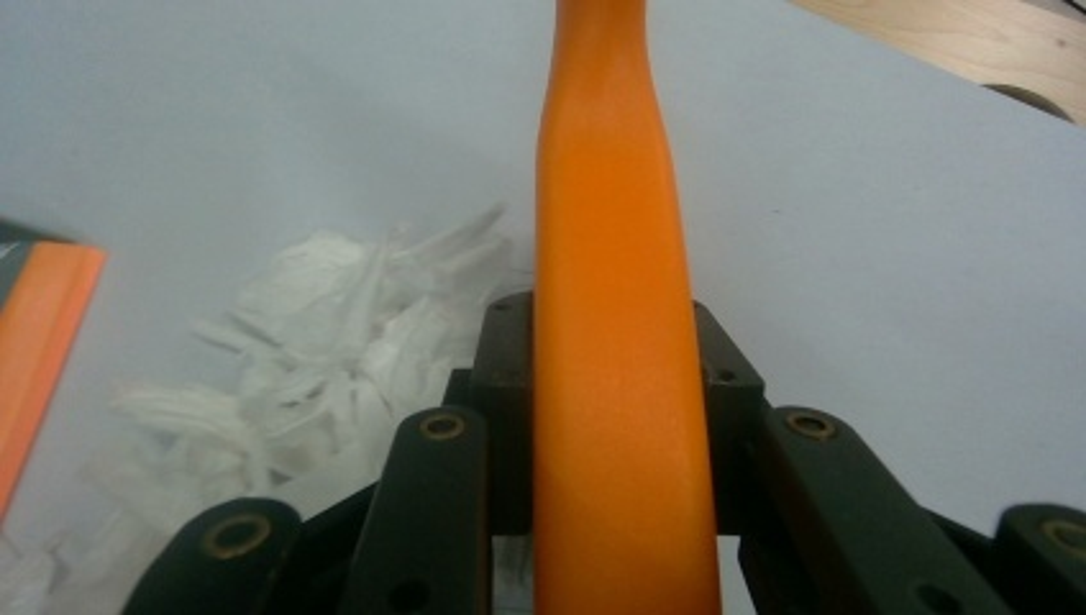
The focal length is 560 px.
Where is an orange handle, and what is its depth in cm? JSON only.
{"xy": [623, 485], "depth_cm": 6.9}
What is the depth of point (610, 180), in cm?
9.1
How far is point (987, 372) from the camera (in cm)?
15.1
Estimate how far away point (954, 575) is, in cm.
4.8
